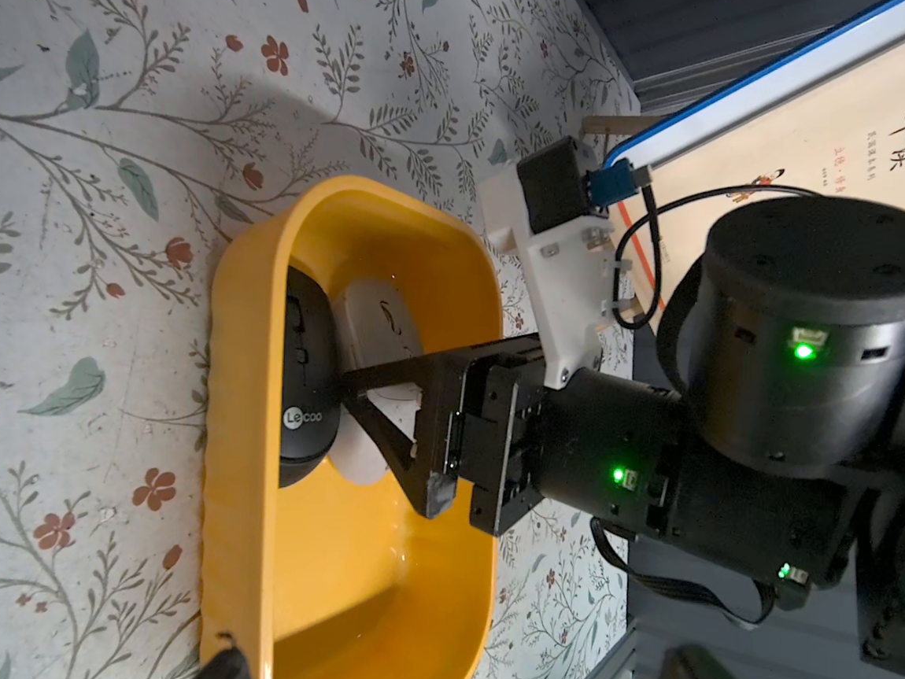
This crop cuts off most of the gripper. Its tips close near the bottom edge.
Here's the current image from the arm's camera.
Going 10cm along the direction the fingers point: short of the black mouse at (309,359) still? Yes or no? yes
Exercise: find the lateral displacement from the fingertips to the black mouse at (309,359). left: 6.3cm
